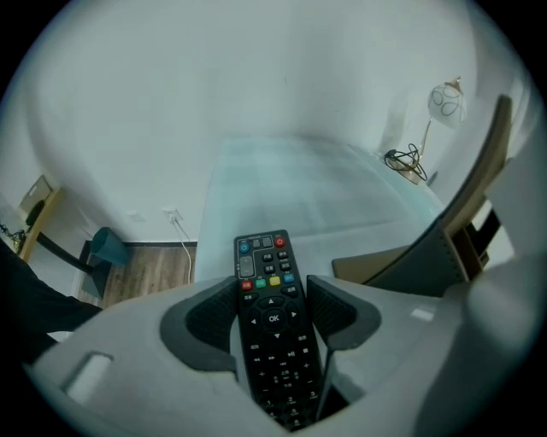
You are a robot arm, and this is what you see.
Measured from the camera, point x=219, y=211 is 16 centimetres away.
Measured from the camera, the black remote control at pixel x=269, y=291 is 10 centimetres away.
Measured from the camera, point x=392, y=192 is 25 centimetres away.
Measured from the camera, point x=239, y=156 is 26 centimetres away.
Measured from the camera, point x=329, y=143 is 39 centimetres away.
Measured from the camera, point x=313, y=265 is 12 centimetres away.
